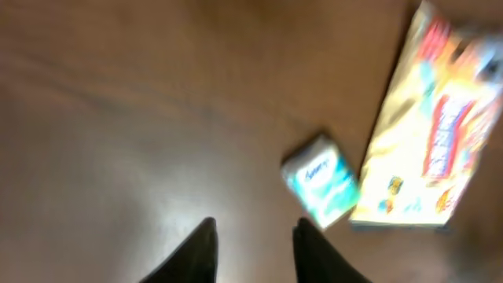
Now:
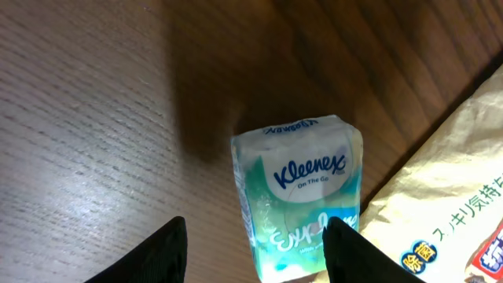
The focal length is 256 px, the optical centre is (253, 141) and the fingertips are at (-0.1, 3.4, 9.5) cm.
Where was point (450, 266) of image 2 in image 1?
[414, 183]
